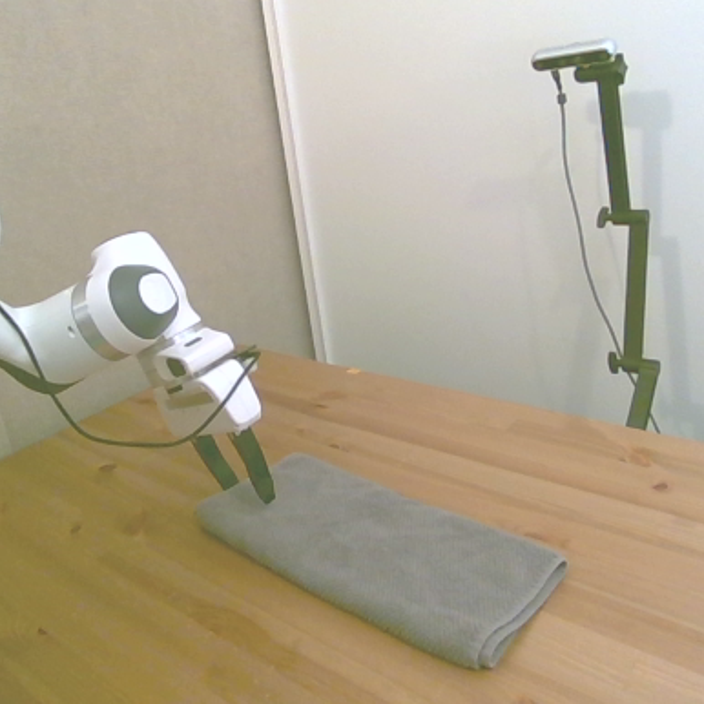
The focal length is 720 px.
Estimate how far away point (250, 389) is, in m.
0.805
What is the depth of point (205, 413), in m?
0.840
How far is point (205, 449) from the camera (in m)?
0.904
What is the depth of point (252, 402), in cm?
80.1
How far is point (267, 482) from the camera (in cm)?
84.4
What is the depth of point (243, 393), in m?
0.798
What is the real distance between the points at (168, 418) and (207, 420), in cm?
11.0
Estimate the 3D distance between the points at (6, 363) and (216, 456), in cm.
28.7
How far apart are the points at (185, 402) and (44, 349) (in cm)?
19.1
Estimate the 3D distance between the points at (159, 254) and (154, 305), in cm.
10.6
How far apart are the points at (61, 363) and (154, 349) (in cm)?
10.7
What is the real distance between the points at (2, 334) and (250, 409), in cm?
26.4
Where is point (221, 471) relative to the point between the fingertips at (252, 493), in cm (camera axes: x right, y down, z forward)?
-4.2, -1.9, 2.6
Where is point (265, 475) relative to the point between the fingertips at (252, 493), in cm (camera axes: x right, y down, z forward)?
2.0, -3.4, -4.0
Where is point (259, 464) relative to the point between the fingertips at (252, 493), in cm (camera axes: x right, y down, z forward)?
1.4, -4.8, -4.4
